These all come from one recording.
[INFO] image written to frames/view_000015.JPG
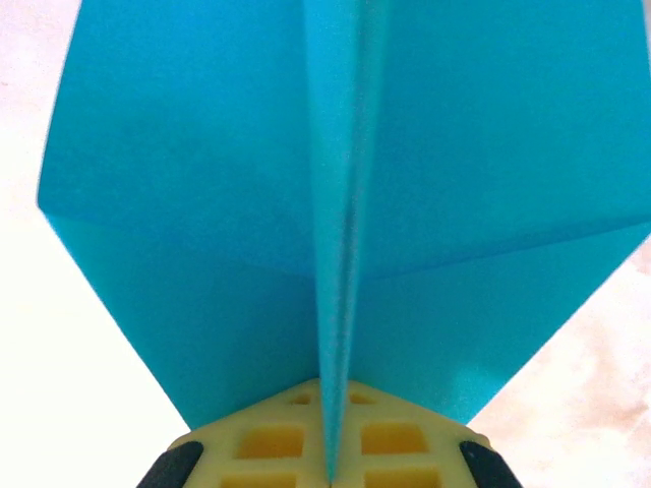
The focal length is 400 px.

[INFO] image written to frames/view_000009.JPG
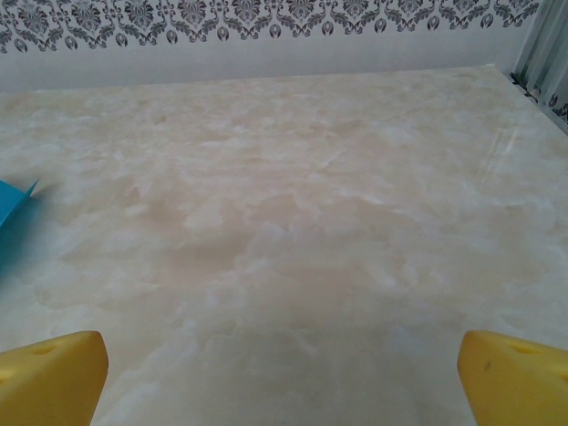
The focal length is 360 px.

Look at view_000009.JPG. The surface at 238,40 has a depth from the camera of 0.414m.
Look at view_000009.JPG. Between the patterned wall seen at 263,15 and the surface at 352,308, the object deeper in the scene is the patterned wall seen at 263,15.
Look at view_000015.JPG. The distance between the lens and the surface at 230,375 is 0.083m.
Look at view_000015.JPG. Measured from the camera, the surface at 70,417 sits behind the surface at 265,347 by 0.046m.
